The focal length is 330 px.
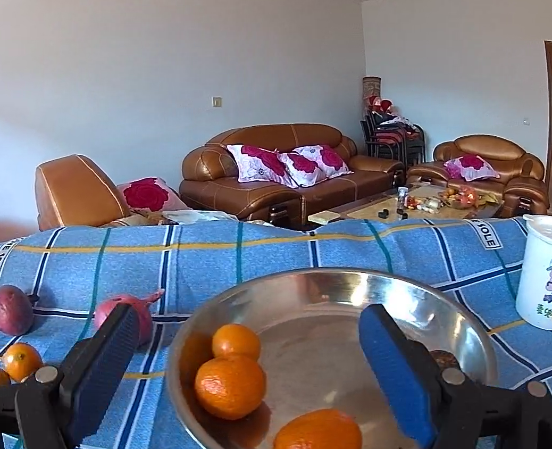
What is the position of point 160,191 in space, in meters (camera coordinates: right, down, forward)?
(-0.705, -0.204, 1.915)

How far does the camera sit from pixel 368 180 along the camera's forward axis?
2947mm

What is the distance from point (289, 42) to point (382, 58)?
163.3 cm

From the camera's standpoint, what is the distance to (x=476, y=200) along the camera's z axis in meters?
1.73

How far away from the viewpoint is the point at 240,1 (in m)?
2.69

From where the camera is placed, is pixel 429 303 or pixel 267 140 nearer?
pixel 429 303

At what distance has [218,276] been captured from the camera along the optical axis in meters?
0.32

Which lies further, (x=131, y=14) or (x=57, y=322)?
(x=131, y=14)

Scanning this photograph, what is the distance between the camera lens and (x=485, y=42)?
2954 millimetres

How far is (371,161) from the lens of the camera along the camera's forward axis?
3.42 metres

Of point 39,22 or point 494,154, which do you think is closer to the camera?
point 39,22

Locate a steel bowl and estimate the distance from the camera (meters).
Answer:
[464, 325], 0.221 meters

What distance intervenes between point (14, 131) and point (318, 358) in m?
2.44

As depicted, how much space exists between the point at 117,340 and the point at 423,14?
4.82 m

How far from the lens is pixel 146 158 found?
243.2 cm

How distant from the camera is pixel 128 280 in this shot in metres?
0.31

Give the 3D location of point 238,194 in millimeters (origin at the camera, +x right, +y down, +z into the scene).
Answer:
(-249, -200, 2168)

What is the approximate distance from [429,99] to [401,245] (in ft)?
13.76
